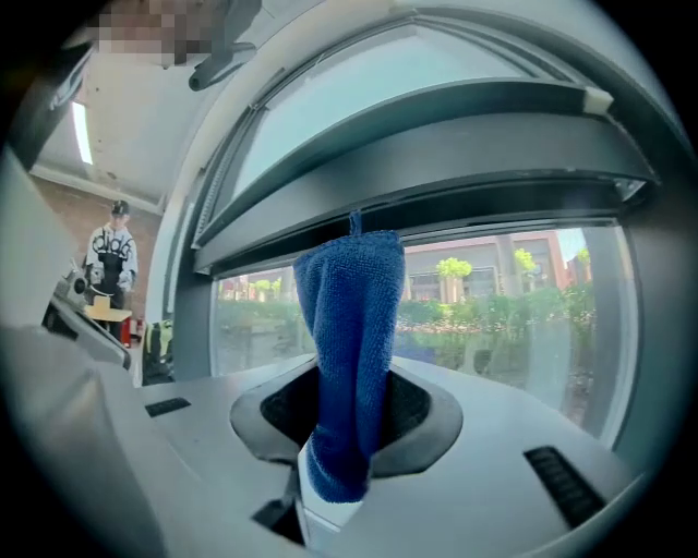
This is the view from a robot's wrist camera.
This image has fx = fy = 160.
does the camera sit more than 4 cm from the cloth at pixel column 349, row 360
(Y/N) Y
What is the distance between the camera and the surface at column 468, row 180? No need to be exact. approximately 8 cm
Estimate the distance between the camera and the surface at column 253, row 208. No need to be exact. approximately 21 cm
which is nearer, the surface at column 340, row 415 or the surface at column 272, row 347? the surface at column 340, row 415
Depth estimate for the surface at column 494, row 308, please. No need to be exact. approximately 14 cm
